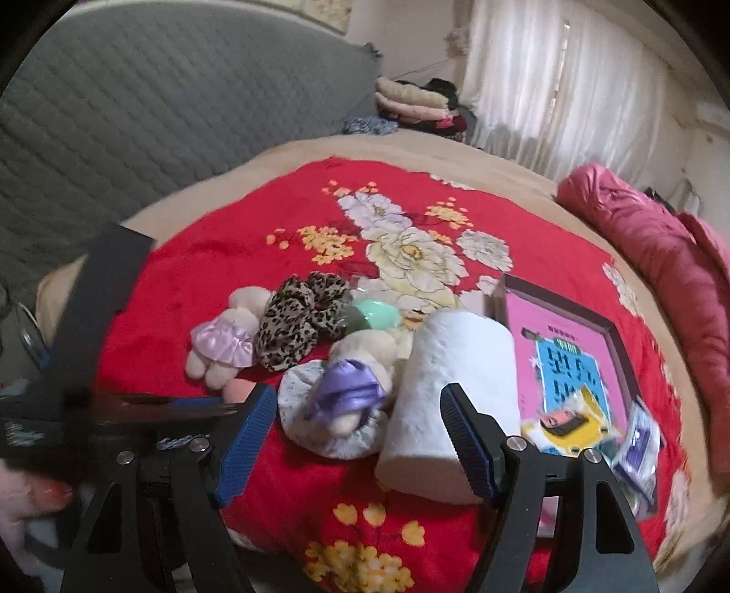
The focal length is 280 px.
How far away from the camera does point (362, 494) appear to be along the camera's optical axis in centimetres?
16.8

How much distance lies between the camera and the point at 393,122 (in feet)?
4.558

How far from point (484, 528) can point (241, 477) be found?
0.594ft

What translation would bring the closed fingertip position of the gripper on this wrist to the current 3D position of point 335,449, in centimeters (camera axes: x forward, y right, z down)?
(4.3, -1.7, 5.5)

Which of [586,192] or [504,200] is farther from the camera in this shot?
[586,192]

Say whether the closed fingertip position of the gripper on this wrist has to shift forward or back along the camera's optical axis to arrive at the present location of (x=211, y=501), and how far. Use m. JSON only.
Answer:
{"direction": "back", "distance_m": 0.074}

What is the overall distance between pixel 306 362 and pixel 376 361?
0.258 ft

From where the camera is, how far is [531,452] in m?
0.067

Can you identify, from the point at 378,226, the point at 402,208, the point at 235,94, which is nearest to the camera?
the point at 378,226

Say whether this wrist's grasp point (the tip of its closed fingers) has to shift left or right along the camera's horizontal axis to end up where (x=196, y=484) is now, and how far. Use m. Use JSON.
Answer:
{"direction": "left", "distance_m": 0.045}

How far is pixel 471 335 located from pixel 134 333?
0.315m

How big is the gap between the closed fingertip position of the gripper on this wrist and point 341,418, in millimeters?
33

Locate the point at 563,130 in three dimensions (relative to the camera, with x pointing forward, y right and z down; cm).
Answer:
(170.2, 191.0, -171.1)

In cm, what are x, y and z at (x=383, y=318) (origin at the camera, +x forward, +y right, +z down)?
(24.9, 2.0, 0.5)

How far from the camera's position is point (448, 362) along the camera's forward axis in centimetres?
17.2

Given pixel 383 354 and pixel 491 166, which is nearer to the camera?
pixel 383 354

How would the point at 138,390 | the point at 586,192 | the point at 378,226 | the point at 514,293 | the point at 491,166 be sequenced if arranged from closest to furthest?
the point at 138,390 < the point at 514,293 < the point at 378,226 < the point at 586,192 < the point at 491,166

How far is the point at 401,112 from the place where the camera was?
1.511 m

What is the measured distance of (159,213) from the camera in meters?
0.427

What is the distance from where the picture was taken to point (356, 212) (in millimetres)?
478

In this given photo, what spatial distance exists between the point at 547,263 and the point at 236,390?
549 millimetres

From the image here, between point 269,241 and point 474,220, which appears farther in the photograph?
point 474,220

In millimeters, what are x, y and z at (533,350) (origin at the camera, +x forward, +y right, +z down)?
(279, 200, 44)

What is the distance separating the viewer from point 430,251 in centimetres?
41.6

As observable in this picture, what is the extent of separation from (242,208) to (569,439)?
0.532 metres

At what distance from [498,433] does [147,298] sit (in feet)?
1.140

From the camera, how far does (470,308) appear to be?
1.041 feet
